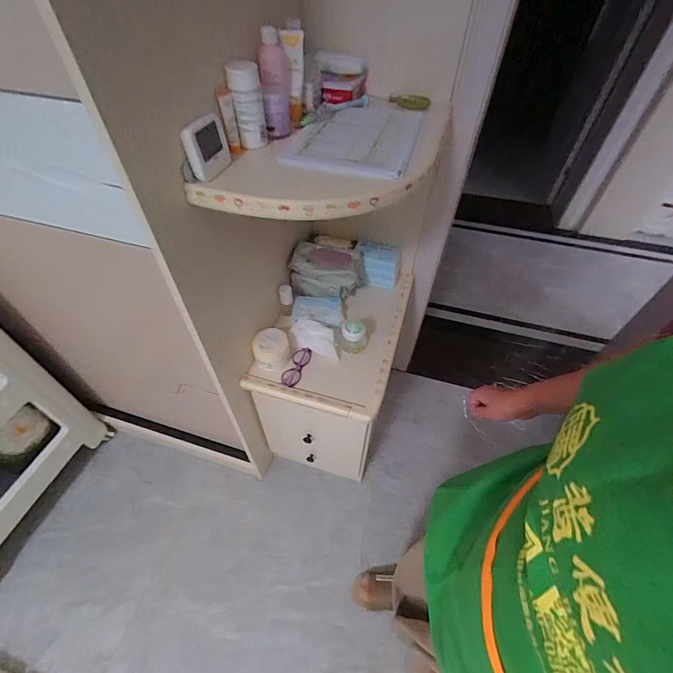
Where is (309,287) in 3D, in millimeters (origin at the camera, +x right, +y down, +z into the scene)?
(-78, -144, 1032)

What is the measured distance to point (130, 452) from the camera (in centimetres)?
125.8

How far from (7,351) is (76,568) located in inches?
26.53

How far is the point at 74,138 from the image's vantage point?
0.469m

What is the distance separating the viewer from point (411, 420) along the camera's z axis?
138.1 centimetres

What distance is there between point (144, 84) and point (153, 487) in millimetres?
1163

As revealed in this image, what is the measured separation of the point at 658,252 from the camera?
198.5 centimetres

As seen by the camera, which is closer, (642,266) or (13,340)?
(13,340)

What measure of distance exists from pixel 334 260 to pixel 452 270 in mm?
1138

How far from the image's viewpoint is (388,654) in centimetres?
94.9

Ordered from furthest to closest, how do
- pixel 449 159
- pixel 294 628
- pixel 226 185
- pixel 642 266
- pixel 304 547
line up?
1. pixel 642 266
2. pixel 304 547
3. pixel 294 628
4. pixel 449 159
5. pixel 226 185

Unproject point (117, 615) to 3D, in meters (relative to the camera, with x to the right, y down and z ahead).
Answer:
(-0.623, 0.795, 1.003)

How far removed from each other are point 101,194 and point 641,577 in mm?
707

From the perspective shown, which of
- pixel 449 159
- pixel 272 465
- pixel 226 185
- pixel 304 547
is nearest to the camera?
pixel 226 185

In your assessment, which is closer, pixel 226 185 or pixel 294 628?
pixel 226 185

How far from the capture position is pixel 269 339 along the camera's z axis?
882 mm

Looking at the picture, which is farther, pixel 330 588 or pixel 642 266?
pixel 642 266

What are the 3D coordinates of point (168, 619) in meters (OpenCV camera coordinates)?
(-0.480, 0.808, 1.005)

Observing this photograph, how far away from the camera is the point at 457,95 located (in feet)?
2.608

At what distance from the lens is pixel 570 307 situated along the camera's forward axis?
1.898 meters

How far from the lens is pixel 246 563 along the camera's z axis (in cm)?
108.6

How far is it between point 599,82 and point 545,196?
2.078ft

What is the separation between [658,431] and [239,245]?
957 mm
